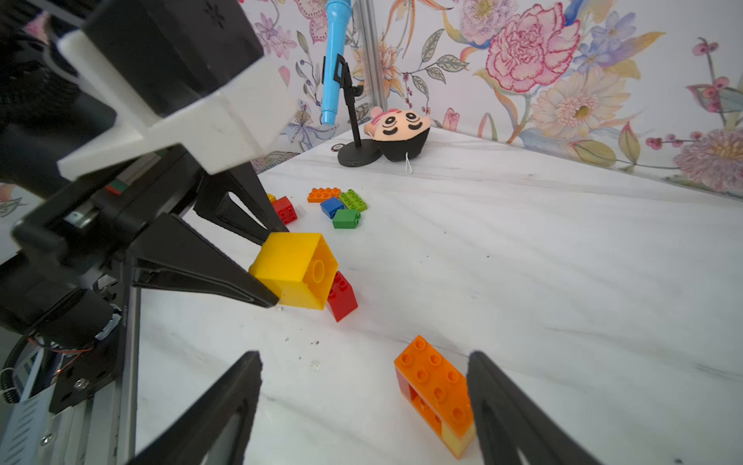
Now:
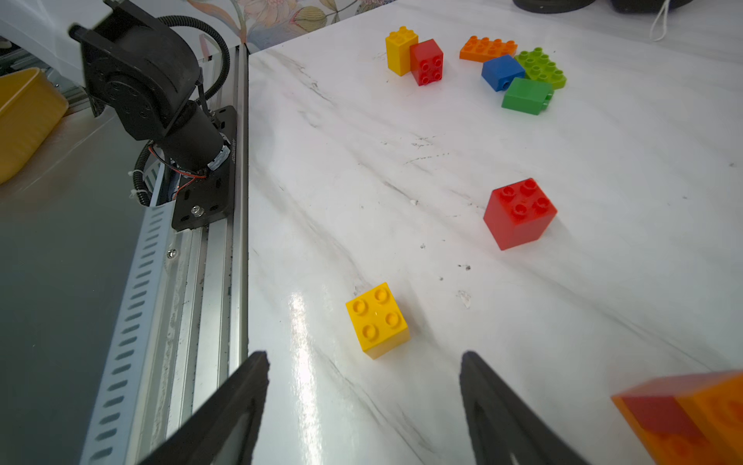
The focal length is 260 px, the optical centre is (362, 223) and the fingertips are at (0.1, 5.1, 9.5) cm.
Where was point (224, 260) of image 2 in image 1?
[111, 423]
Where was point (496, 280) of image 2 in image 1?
[335, 344]
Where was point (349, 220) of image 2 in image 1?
[231, 340]
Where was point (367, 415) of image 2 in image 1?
out of view
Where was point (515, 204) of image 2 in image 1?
[329, 290]
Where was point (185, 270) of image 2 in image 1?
[63, 452]
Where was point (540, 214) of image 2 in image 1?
[343, 291]
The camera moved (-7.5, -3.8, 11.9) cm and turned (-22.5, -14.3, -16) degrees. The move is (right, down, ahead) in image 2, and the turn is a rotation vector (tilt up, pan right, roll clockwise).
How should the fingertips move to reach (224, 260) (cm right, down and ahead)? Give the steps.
Same point in image 1: (111, 423)
Lens distortion: small, but non-square pixels can throw off triangulation
Estimated depth ≈ 26.2 cm
Right of the camera ≈ -13.9 cm
Down from the camera ≈ 3.5 cm
From the fingertips = (right, down, depth) - fingertips = (-13.9, 3.5, 26.2) - (0.1, 5.1, 9.5) = (-14.0, -1.6, 16.7) cm
Would closing now pinch that exact spot? no
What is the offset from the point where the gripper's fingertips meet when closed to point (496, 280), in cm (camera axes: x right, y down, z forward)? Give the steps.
Same point in image 1: (335, 344)
Lens distortion: small
Corrected for the turn = (335, 344) rotated by (22.5, 14.3, 16) degrees = (384, 233)
Disparity in x = 384 - 496 = -112 px
Pixels from centre = 384 - 362 = 22 px
Depth = (focal length × move right - pixels from centre × move ahead) / disparity = (260 × (-7.5) - 22 × 11.9) / (-112) = (-1950 - 261.8) / (-112) = -2211.8 / (-112) = 19.7 cm
Right of the camera ≈ 10.2 cm
Down from the camera ≈ 4.1 cm
From the fingertips = (right, down, depth) - fingertips = (10.2, 4.1, 19.7) - (0.1, 5.1, 9.5) = (10.1, -1.0, 10.2) cm
Would closing now pinch that exact spot? no
